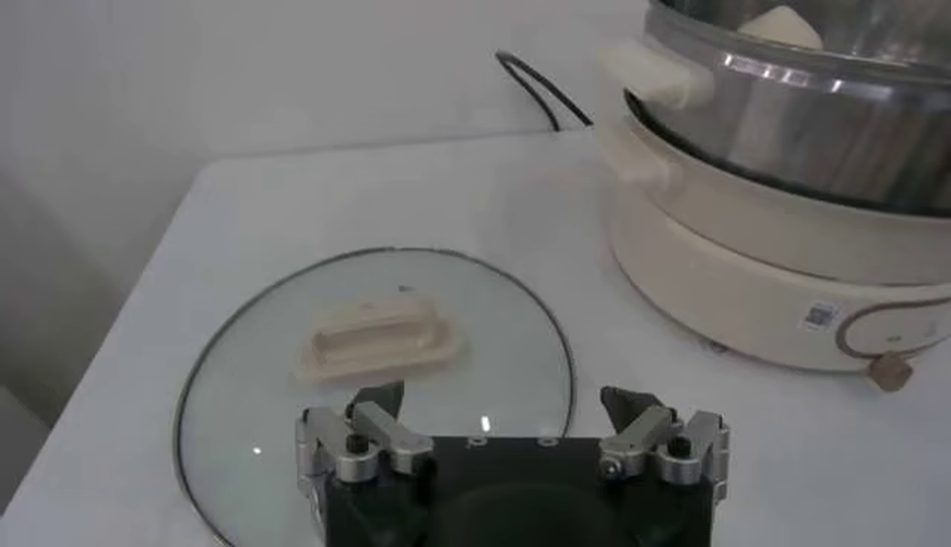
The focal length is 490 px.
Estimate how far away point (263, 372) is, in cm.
36.9
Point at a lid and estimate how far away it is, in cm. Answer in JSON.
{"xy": [500, 391], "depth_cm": 35.9}
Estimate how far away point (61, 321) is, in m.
0.717
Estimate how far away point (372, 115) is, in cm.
61.1
